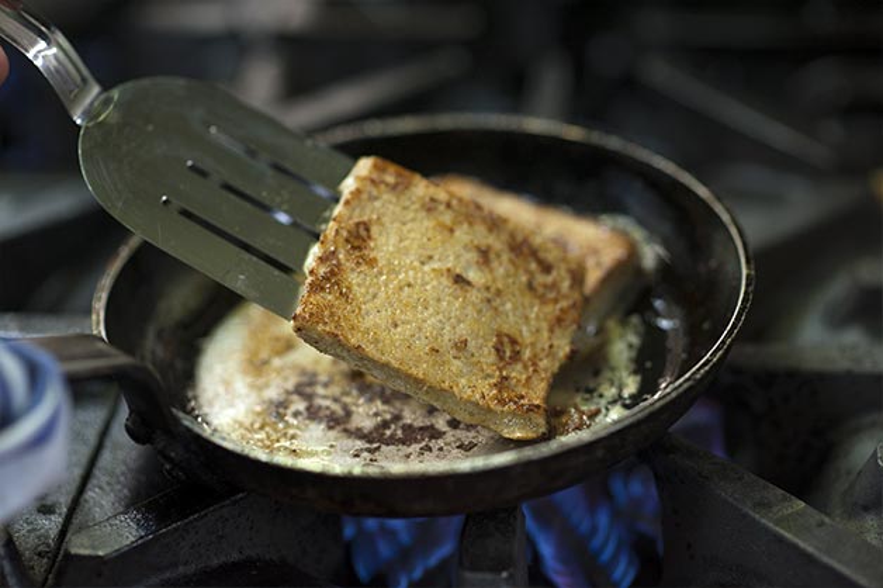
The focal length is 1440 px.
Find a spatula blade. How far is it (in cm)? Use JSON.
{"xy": [211, 182], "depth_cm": 53.4}
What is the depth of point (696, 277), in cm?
58.4
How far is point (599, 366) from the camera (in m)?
0.549
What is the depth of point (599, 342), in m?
0.561
